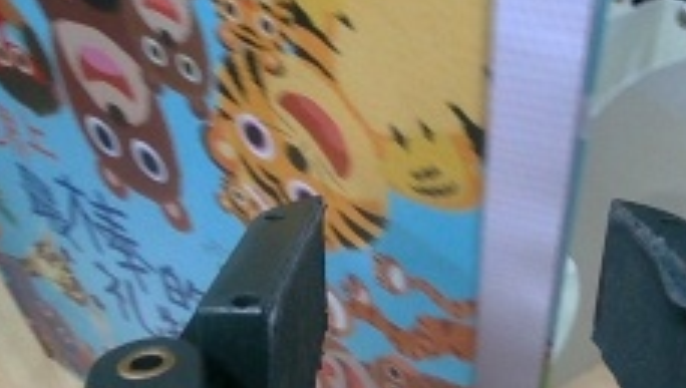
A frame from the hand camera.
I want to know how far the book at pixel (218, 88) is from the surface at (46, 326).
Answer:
242mm
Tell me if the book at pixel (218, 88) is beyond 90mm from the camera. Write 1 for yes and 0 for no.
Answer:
1
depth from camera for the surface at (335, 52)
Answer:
112mm
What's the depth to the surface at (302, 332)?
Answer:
84mm
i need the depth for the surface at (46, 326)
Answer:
331mm
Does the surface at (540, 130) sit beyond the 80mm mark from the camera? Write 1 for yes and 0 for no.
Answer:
1
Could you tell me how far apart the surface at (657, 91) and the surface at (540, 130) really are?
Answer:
83mm
